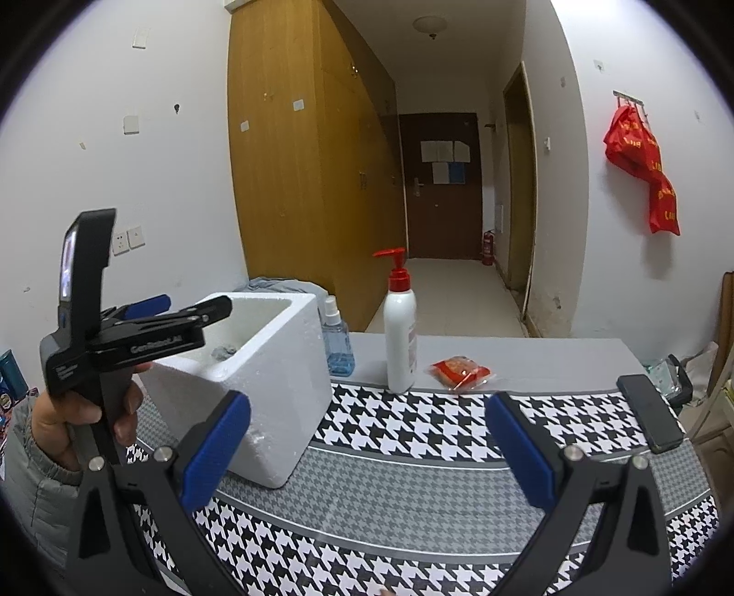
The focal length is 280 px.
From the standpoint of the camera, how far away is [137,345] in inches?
4.98

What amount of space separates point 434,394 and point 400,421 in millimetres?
70

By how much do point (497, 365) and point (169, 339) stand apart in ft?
1.46

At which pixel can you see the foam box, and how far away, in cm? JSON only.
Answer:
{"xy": [275, 367], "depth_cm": 25.2}

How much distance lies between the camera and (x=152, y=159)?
856 mm

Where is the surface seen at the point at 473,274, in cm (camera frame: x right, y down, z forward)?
(125.9, -44.6, 315.8)

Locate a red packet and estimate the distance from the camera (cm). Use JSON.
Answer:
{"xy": [461, 372], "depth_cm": 38.6}

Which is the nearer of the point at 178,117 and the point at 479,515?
the point at 479,515

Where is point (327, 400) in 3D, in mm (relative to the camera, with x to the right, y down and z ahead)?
(-55, 122, 371)

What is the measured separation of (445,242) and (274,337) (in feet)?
12.40

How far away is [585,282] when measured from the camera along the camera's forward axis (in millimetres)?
1029

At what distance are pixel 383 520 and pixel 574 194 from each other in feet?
4.96

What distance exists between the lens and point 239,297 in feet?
1.16

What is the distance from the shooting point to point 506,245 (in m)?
2.68

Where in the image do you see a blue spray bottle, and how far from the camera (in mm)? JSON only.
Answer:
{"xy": [338, 342], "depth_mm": 430}

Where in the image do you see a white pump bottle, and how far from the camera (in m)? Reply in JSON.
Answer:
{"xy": [400, 339], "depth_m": 0.357}

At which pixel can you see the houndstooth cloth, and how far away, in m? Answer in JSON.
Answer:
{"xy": [413, 495], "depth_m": 0.243}

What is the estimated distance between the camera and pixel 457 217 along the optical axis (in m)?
3.51

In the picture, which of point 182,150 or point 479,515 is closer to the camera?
point 479,515

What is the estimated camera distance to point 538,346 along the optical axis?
45.4cm

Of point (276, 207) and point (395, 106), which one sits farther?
point (395, 106)

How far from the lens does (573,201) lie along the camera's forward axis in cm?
104.7

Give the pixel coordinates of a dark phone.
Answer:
(649, 413)
